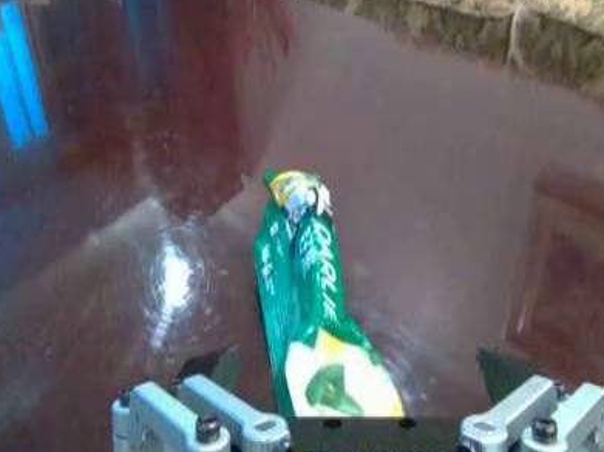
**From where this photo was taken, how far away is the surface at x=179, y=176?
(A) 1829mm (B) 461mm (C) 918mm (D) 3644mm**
(B) 461mm

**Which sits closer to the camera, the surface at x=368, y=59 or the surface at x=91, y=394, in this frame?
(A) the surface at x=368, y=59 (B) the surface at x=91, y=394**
(B) the surface at x=91, y=394

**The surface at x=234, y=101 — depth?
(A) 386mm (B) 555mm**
(B) 555mm

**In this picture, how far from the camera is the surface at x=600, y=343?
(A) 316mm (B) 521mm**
(A) 316mm

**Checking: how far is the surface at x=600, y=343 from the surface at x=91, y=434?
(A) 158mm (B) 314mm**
(B) 314mm

